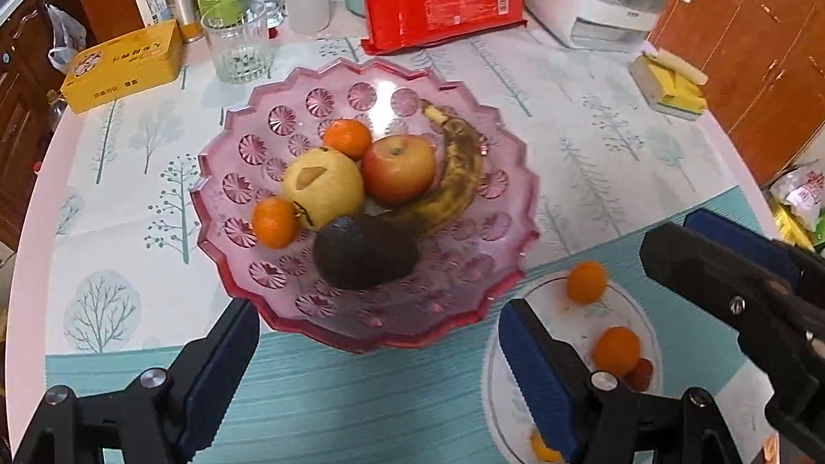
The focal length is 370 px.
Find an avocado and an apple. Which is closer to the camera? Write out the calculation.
Avocado: at (358, 254), depth ≈ 25.3 cm
Apple: at (398, 166), depth ≈ 30.2 cm
Depths: 25.3 < 30.2
Closer: avocado
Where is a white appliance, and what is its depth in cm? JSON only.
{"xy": [589, 0], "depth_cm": 43.6}
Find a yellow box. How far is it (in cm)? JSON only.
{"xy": [140, 60], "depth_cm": 39.0}
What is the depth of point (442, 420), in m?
0.249
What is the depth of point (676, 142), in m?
0.439
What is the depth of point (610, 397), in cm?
6.3
